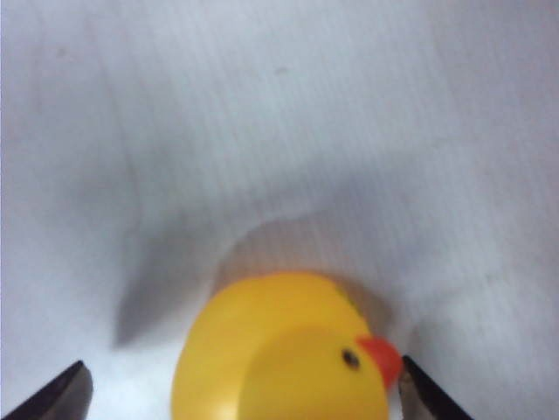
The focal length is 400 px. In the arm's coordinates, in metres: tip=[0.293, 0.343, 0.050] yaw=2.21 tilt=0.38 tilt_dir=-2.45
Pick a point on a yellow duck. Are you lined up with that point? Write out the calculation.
Yellow duck: at (280, 347)
Spot straight below the gripper: (247, 363)
Error right in the picture ≈ 0.008 m
Error up in the picture ≈ 0.013 m
Picture right, in the arm's axes = (cos(yaw), sin(yaw)) = (cos(2.21), sin(2.21)) = (-0.597, 0.803)
Picture up, in the arm's axes = (-sin(yaw), cos(yaw)) = (-0.803, -0.597)
Move = error right × picture right + error up × picture up = 0.008 × (-0.597, 0.803) + 0.013 × (-0.803, -0.597) = (-0.015, -0.001) m
New position = tip + move = (0.293, 0.343) + (-0.015, -0.001) = (0.278, 0.342) m
Distance to move = √((-0.015)² + (-0.001)²) = 0.015 m
Lined up (within 0.02 m)? 0.015 < 0.02, so yes
